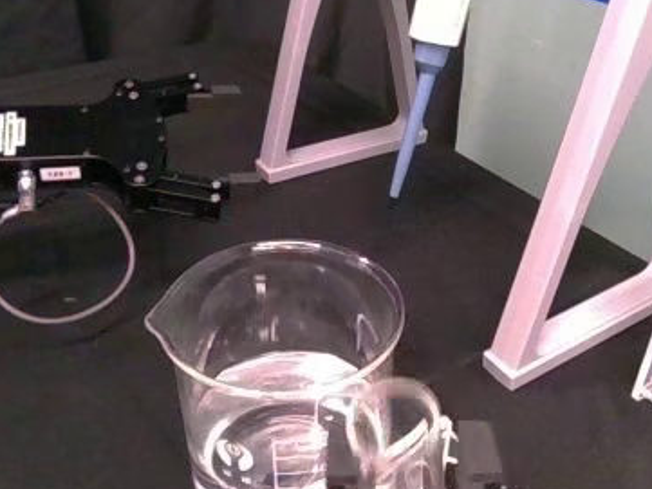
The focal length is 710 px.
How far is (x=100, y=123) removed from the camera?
1.374 feet

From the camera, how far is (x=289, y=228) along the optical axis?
0.547 m

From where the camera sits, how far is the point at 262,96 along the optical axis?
0.747m

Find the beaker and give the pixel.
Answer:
(246, 466)

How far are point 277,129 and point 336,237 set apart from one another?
111 mm

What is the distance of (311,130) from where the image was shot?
0.684 metres

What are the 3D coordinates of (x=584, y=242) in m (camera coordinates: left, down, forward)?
(-0.197, -0.001, 0.533)

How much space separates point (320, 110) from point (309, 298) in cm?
42.8

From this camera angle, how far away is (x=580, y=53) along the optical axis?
33.26 inches

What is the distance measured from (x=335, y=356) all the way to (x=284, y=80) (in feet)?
0.987

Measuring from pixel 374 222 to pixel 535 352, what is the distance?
188 mm

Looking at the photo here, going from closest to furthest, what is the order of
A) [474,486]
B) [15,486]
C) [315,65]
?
1. [474,486]
2. [15,486]
3. [315,65]

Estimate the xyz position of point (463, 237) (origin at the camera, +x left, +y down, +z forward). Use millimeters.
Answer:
(-105, -6, 540)

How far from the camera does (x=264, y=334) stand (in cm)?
32.9

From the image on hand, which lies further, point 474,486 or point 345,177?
point 345,177

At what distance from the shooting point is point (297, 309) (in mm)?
325

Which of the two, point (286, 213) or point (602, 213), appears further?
point (602, 213)

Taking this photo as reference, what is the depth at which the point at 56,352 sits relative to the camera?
0.429 meters
